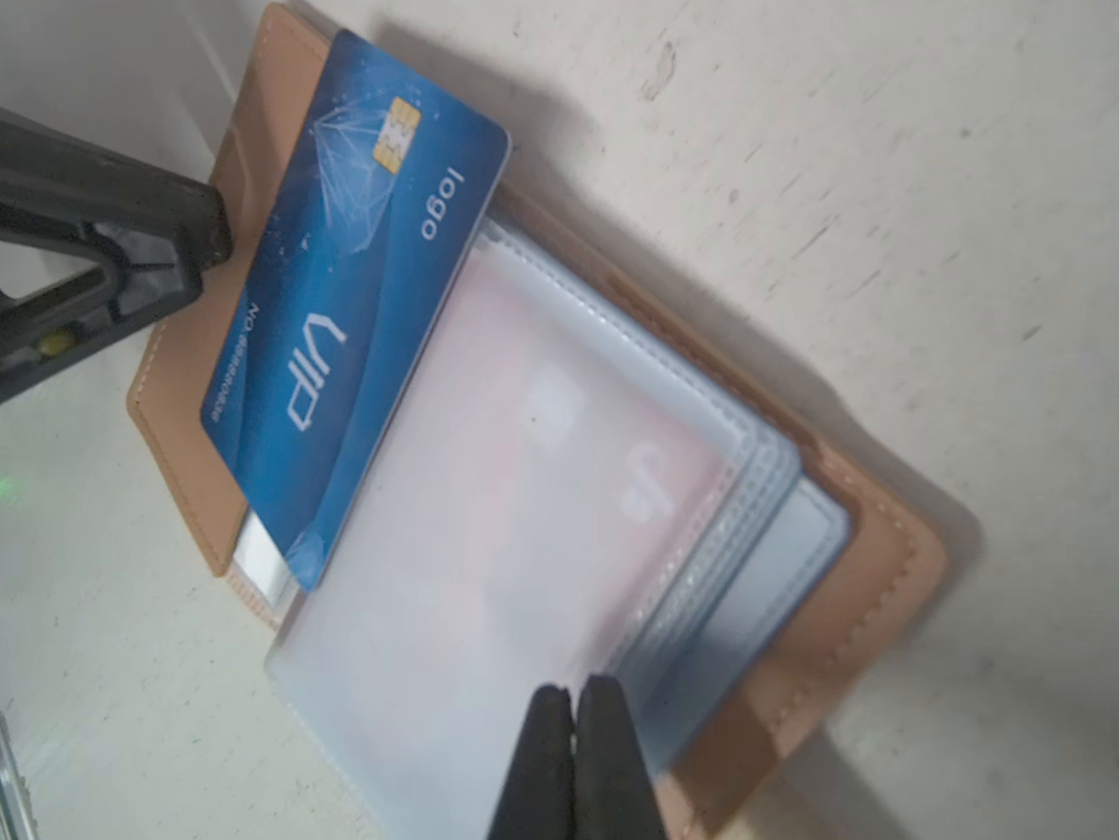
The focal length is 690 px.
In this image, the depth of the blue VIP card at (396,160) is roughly 11.2 cm.
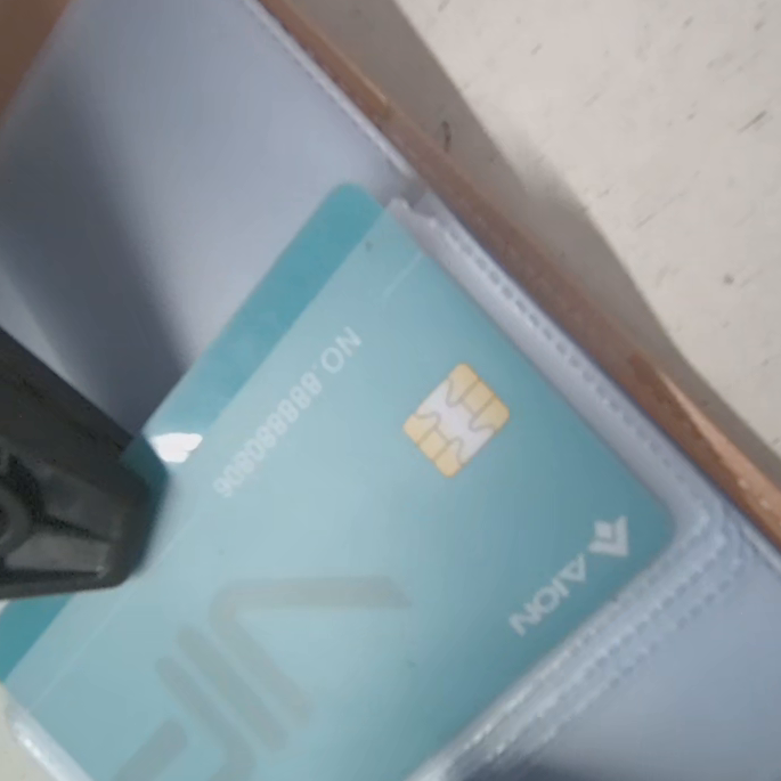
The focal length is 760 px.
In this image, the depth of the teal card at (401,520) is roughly 9.3 cm.
